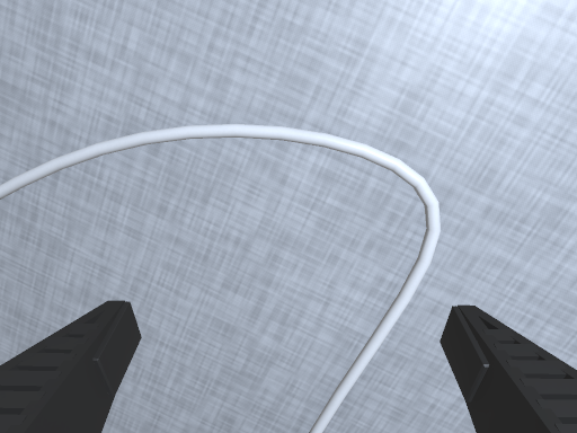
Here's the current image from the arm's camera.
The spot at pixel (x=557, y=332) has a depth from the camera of 133mm.
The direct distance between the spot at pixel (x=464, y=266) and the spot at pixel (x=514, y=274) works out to 18mm.
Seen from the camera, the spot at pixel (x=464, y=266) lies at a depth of 132mm.
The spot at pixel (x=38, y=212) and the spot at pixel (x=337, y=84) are 137mm apart.
